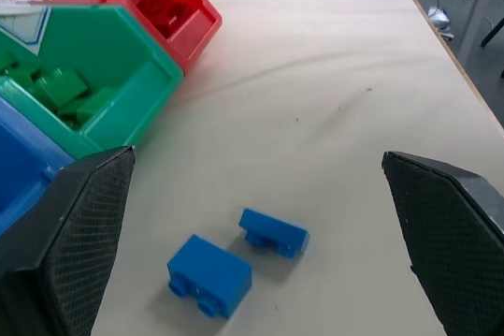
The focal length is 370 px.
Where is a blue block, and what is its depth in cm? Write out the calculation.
Pixel: (206, 272)
Endpoints: (175, 255), (242, 298)
Span in pixels = √((242 − 175)² + (298 − 255)²) = 80 px
Physical span ≈ 3.4 cm
Depth = focal length × physical span ÷ span in pixels = 370 × 3.4 ÷ 80 = 15.7 cm
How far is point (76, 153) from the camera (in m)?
0.17
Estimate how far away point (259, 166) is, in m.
0.23
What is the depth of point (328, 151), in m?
0.23
